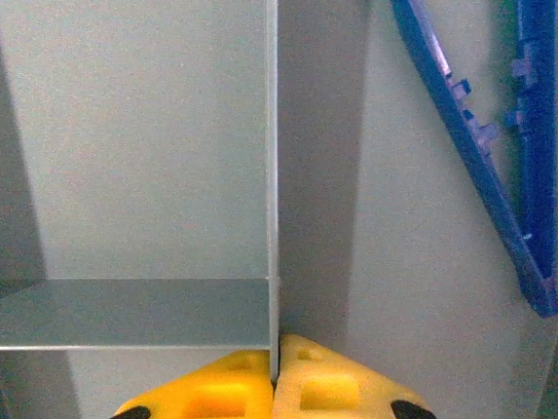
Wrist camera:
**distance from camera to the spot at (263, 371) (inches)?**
2.9in.

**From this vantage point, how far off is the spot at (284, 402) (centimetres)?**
6.1cm.

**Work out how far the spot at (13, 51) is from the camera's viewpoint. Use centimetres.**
7.6cm.

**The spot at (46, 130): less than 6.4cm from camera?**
No.

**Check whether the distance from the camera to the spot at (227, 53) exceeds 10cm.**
No.

